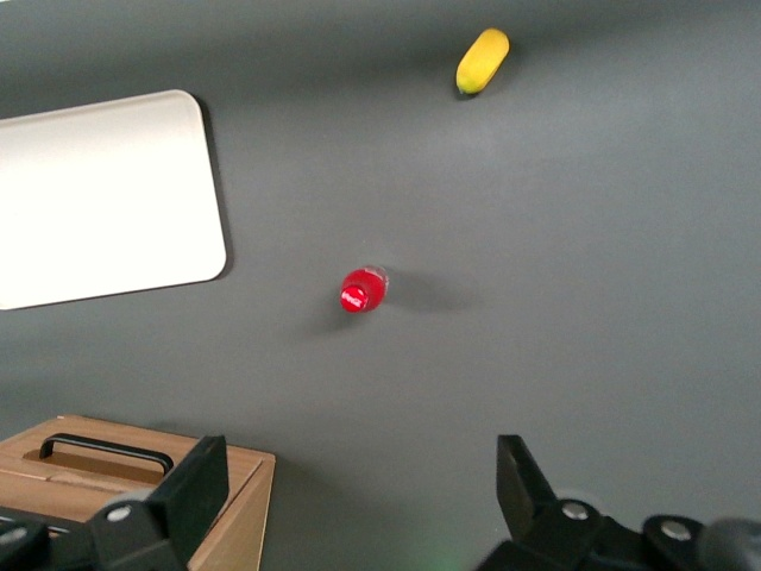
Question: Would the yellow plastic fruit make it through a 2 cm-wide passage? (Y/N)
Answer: N

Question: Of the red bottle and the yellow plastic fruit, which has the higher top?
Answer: It's the red bottle.

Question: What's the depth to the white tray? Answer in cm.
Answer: 65.0 cm from the camera.

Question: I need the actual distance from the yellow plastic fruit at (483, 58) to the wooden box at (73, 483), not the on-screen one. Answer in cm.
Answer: Looks like 69.1 cm.

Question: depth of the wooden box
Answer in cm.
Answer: 50.9 cm, roughly.

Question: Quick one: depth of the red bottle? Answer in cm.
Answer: The red bottle sits about 48.3 cm away.

